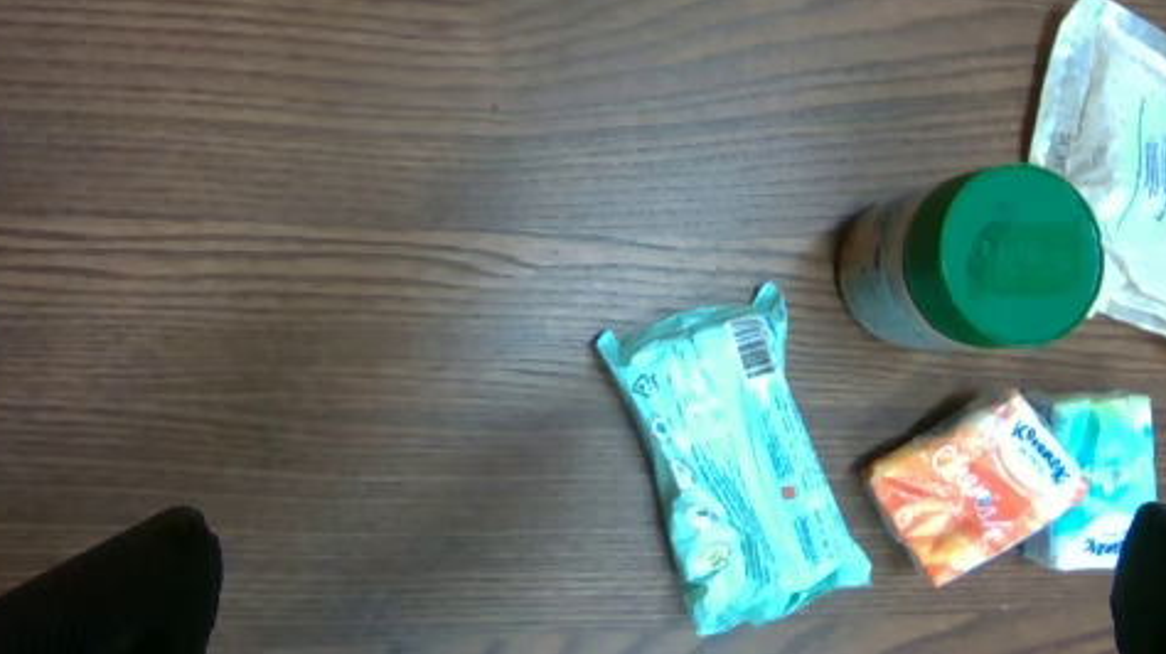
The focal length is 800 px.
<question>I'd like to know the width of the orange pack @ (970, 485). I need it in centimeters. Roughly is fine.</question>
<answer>8</answer>
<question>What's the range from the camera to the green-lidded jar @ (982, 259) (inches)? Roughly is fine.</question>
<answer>11</answer>
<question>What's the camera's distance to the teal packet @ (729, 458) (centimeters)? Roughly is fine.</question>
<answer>32</answer>
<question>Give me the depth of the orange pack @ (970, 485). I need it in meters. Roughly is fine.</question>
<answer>0.32</answer>
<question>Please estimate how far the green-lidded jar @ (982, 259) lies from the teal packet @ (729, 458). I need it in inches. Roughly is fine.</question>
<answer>5</answer>
